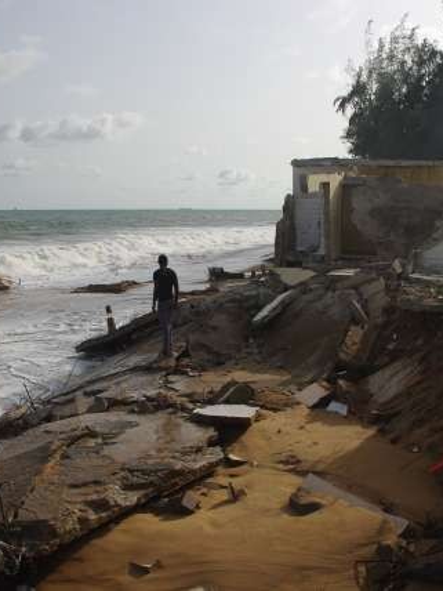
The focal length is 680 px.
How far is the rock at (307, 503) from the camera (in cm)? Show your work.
Edge pixels: (286, 503), (324, 504)
True size ≈ 28.7 cm
Apparent size = √((324 - 286)² + (504 - 503)²) = 38 px
Depth = focal length · true size / apparent size = 680 · 28.7 / 38 = 513.6 cm
